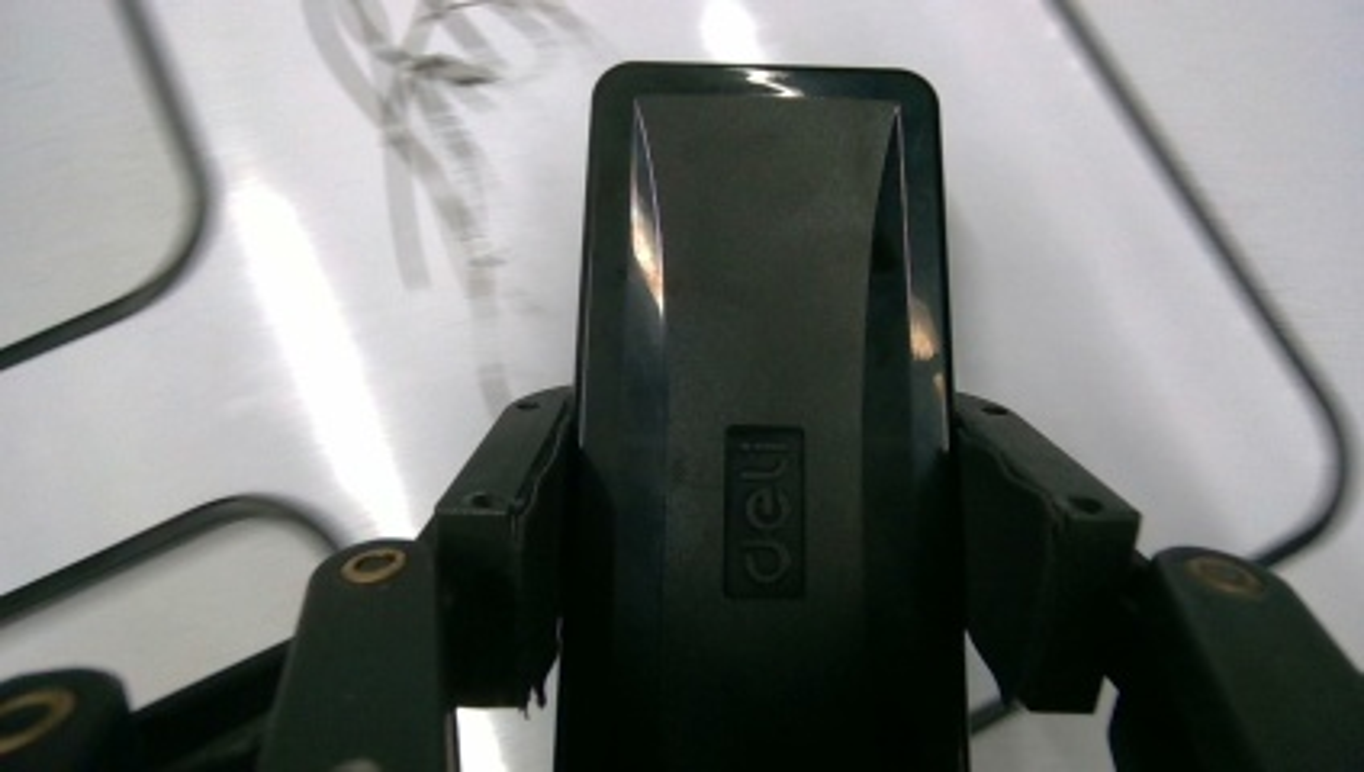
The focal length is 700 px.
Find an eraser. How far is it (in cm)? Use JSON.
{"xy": [757, 419], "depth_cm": 7.6}
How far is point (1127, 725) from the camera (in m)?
0.063
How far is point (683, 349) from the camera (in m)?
0.078
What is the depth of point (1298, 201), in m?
0.130
